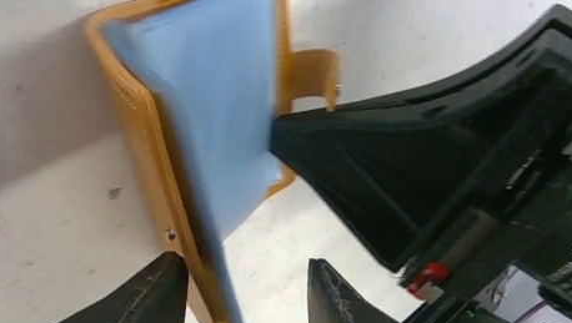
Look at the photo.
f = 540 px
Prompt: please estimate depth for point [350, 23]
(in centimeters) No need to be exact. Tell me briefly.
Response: Looks like 27 cm.

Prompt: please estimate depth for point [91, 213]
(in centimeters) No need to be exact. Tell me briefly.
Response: Looks like 19 cm.

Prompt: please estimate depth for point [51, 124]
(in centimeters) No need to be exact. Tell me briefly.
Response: Looks like 17 cm.

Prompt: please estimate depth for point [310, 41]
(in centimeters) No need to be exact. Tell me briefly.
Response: Looks like 25 cm.

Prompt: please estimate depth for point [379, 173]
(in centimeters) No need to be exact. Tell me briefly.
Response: Looks like 21 cm.

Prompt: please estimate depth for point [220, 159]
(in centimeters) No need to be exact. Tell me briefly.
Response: Looks like 21 cm.

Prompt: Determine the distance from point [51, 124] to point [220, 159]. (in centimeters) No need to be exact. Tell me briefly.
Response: ~7 cm

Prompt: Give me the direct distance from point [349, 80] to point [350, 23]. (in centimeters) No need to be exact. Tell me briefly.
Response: 3 cm or so.

